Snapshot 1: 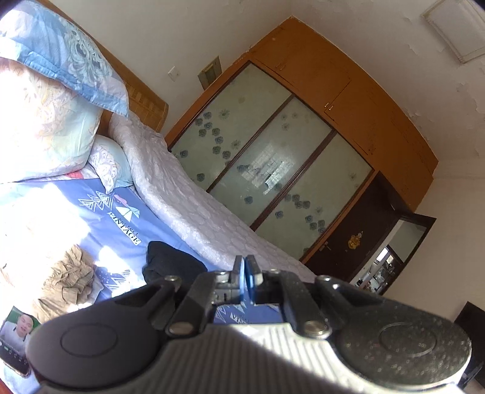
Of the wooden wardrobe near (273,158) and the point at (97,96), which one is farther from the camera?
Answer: wooden wardrobe near (273,158)
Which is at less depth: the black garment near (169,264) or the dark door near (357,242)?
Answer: black garment
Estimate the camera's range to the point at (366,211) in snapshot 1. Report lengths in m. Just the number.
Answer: 2.6
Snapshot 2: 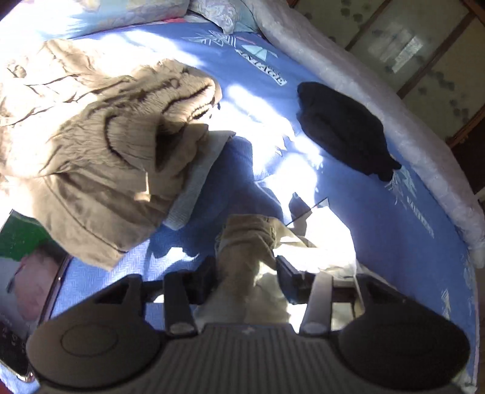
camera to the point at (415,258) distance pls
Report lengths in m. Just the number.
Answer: 0.4
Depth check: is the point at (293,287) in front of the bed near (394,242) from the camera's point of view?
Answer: Yes.
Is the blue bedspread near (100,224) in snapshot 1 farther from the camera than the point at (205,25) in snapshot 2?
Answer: Yes.
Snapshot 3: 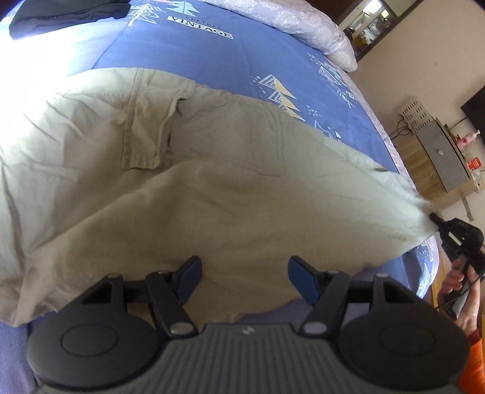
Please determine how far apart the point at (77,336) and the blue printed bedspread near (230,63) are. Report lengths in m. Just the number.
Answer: 0.4
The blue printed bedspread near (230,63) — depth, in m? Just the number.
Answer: 0.3
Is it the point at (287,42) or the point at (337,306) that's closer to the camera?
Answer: point at (337,306)
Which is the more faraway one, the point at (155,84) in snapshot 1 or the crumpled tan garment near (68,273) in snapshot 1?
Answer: point at (155,84) in snapshot 1
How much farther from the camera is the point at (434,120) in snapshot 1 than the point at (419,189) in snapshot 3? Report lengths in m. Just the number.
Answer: 0.9
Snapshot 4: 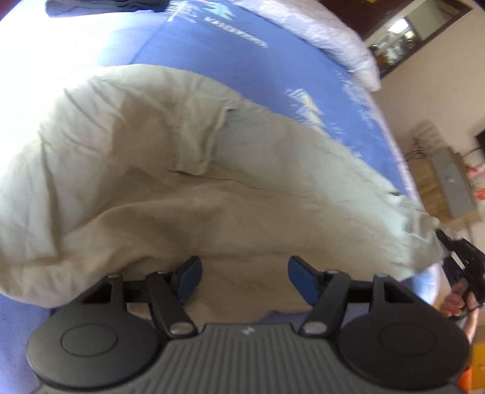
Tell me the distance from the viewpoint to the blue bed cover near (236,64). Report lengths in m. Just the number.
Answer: 0.3
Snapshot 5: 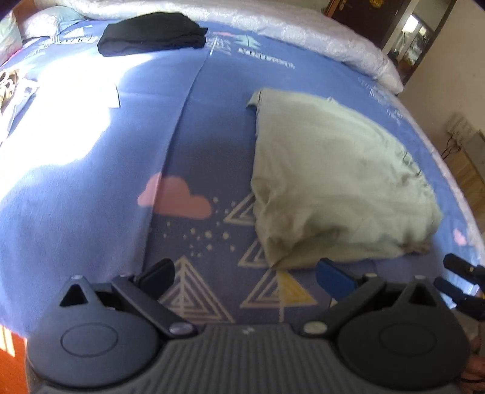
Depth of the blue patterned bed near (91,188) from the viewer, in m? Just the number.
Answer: 0.2
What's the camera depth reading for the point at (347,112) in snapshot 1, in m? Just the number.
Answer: 2.3
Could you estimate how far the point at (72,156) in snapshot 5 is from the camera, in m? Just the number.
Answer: 0.2
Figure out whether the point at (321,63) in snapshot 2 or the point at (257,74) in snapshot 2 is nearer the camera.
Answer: point at (257,74) in snapshot 2
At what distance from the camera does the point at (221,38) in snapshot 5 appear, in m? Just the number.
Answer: 0.5
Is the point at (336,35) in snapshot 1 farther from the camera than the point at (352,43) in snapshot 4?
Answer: Yes.
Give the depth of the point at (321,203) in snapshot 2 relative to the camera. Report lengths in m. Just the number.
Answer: 0.3
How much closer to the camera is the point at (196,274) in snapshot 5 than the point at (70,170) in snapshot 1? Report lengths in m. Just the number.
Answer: 0.5
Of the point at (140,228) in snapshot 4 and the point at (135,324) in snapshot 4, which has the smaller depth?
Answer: point at (135,324) in snapshot 4
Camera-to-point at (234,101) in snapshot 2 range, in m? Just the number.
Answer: 0.3
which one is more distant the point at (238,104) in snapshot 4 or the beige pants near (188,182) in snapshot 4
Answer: point at (238,104) in snapshot 4
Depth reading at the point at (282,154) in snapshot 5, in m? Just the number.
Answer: 0.2
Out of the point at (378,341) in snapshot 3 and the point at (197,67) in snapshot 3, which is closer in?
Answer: point at (378,341) in snapshot 3
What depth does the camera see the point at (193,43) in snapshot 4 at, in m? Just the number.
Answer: 0.3
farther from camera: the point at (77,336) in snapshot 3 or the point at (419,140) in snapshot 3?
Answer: point at (419,140) in snapshot 3
